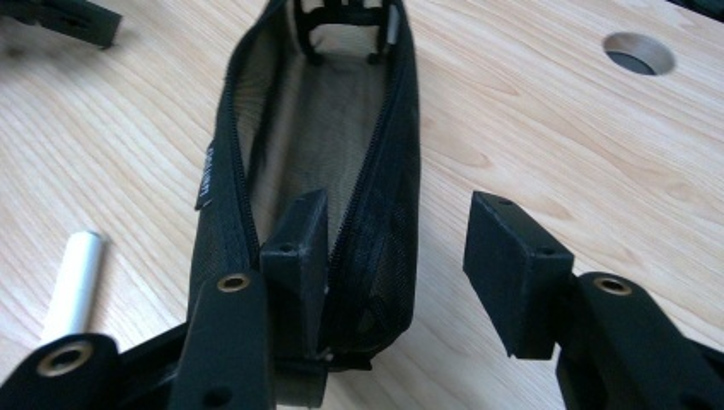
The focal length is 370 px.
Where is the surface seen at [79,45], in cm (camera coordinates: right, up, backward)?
(-19.4, 11.0, -25.4)

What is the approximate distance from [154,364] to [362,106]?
18.9 cm

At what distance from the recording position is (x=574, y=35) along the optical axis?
0.280 meters

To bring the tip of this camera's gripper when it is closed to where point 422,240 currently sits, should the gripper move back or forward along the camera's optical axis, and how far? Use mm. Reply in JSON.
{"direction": "forward", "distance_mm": 72}

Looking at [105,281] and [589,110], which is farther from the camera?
[589,110]

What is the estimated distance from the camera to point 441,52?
26.3cm

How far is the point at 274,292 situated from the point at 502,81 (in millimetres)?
232

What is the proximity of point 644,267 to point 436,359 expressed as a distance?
0.116 meters

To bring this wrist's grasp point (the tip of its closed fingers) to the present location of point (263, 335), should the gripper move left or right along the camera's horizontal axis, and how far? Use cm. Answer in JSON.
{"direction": "left", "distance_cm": 2.4}

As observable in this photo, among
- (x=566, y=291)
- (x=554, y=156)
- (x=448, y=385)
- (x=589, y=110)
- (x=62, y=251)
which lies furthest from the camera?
(x=589, y=110)

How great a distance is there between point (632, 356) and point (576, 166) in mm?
185

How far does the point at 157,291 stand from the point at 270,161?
0.083 m

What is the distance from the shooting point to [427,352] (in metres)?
0.156

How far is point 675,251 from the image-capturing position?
186mm

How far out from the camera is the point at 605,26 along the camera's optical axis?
0.944 ft

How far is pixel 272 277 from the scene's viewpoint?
2.85 inches

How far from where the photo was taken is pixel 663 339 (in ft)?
0.185

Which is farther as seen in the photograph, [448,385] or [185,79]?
[185,79]

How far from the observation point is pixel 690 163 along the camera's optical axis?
21.7 centimetres

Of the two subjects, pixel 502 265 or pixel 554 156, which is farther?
pixel 554 156

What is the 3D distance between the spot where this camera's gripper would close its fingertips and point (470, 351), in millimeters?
81

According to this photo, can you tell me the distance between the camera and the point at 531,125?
228 millimetres

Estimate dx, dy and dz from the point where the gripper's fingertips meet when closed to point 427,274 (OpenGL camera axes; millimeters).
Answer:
(22, -26, -62)

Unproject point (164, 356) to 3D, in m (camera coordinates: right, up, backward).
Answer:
(-0.034, -0.026, -0.064)

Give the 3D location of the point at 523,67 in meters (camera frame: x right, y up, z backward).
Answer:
(0.113, 0.096, -0.258)

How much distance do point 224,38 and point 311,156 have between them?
0.419ft

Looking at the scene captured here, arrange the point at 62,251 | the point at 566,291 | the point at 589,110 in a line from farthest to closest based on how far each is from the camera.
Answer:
the point at 589,110 > the point at 62,251 > the point at 566,291
